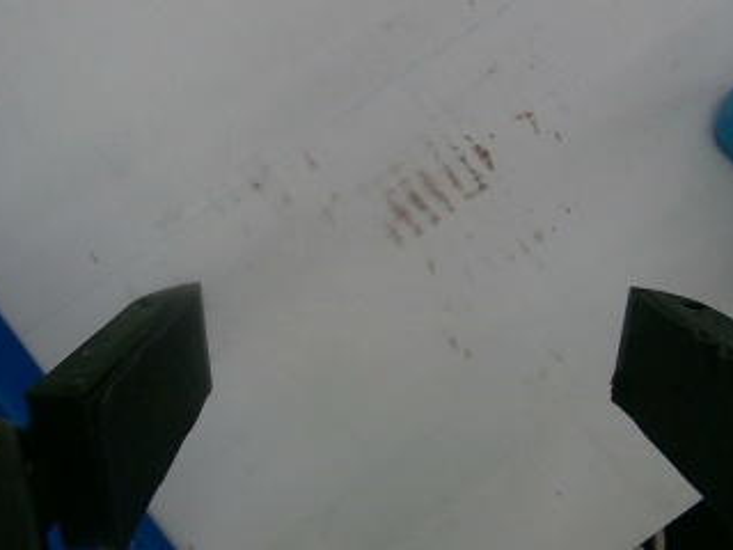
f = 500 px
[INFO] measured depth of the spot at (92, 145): 26.0 cm
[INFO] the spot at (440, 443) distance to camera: 27.9 cm
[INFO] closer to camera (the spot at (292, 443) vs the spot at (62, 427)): the spot at (62, 427)
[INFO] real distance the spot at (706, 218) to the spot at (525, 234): 10.9 cm
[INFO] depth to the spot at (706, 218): 28.8 cm
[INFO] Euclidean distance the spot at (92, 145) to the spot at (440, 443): 24.8 cm
